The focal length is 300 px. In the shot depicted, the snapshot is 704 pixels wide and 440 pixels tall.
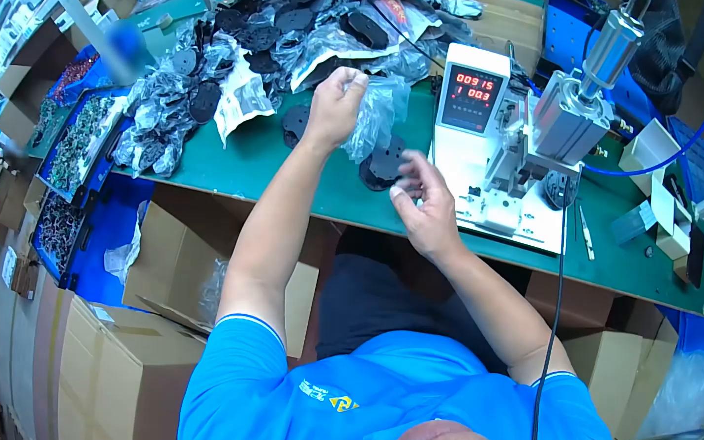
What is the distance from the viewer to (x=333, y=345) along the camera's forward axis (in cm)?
58.7

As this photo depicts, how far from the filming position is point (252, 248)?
39.1 centimetres

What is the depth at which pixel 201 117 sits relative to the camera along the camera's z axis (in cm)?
70.2

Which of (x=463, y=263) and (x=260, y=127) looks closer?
(x=463, y=263)

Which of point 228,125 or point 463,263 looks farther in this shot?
point 228,125

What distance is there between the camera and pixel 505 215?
0.464 metres

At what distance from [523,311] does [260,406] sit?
1.188 feet

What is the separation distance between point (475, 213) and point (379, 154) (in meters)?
0.213

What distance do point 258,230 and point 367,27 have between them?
515 millimetres

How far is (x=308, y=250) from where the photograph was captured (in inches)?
39.67

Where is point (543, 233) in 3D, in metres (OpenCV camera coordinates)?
(0.350, 0.019, 0.474)

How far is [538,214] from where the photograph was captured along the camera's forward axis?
19.20 inches

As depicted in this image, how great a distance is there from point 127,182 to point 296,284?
91.4 cm

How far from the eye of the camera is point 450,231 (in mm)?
391

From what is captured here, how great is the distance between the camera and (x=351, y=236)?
75.9 centimetres

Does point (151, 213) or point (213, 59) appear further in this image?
point (151, 213)

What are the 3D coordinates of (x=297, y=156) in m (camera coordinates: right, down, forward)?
(-0.077, -0.091, 0.419)

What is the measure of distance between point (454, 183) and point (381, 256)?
0.260 metres

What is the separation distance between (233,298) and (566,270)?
0.587 m

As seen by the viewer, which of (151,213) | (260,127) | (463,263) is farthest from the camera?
(151,213)

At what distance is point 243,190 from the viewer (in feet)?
2.040

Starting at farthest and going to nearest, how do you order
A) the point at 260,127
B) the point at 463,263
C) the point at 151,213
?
the point at 151,213, the point at 260,127, the point at 463,263

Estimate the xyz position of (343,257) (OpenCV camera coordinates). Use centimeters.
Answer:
(-2.3, 9.5, 76.2)
